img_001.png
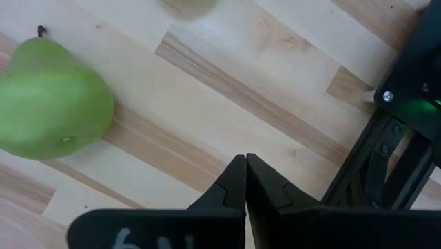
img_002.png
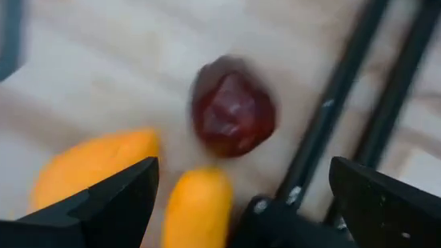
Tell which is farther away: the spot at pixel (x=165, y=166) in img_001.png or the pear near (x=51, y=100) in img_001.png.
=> the spot at pixel (x=165, y=166) in img_001.png
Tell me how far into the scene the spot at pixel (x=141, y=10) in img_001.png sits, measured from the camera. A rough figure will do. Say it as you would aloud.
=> nineteen centimetres
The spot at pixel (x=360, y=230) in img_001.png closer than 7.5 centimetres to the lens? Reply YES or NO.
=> YES
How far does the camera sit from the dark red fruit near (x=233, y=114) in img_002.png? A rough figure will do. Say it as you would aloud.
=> nineteen centimetres
